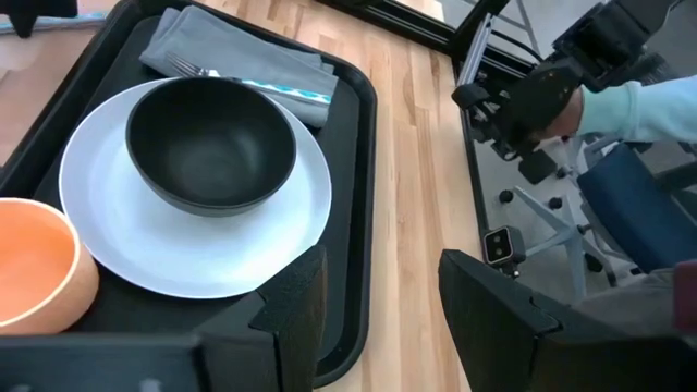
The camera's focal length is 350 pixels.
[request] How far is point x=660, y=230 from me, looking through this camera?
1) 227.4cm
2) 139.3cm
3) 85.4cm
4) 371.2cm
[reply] 2
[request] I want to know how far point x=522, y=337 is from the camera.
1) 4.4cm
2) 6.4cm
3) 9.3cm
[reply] 2
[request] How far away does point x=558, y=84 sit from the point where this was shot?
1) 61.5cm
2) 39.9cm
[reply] 2
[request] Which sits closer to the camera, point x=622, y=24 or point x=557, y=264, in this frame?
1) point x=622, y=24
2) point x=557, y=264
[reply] 1
